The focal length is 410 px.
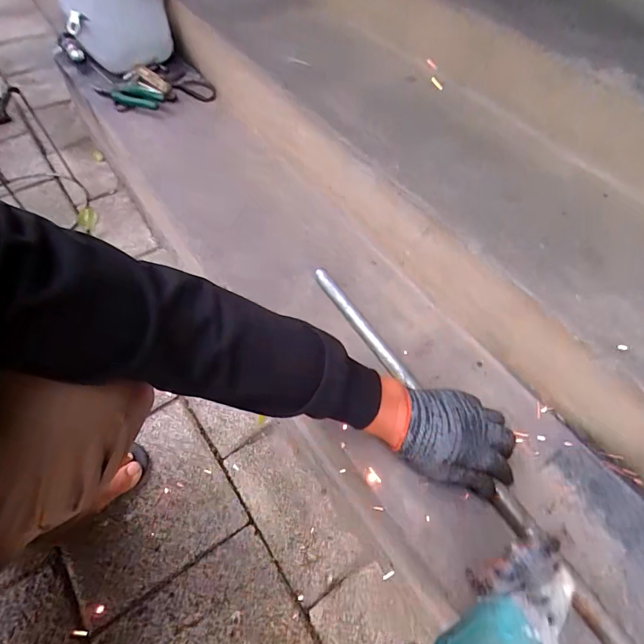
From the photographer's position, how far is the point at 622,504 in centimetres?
48.8

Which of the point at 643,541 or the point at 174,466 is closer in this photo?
the point at 643,541

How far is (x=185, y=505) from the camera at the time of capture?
2.098ft

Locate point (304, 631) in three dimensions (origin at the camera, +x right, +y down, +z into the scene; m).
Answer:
(-0.024, 0.422, 0.559)

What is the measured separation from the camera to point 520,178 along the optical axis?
634 millimetres

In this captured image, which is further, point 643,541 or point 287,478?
point 287,478

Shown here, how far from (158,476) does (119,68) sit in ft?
2.827

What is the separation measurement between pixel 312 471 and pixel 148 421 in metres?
0.294

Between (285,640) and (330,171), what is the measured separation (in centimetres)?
71.2

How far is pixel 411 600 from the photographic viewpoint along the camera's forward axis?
571 millimetres

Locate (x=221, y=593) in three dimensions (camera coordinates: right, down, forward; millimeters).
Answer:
(-141, 382, 578)

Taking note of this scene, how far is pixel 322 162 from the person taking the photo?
0.721m

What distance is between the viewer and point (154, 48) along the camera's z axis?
900 mm

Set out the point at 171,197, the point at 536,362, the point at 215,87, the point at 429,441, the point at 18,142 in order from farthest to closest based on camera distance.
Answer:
the point at 18,142, the point at 215,87, the point at 171,197, the point at 536,362, the point at 429,441

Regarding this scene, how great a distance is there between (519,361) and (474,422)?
0.139 m

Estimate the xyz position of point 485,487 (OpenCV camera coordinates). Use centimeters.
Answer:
(18.3, 18.4, 45.8)

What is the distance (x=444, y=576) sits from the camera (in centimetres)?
44.8

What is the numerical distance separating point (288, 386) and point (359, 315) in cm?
22.4

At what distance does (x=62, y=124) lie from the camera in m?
1.206

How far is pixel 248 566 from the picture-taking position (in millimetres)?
599

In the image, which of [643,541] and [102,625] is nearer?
[643,541]

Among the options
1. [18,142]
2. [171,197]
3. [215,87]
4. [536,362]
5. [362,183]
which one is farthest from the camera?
[18,142]

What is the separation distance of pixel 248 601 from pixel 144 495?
0.223m
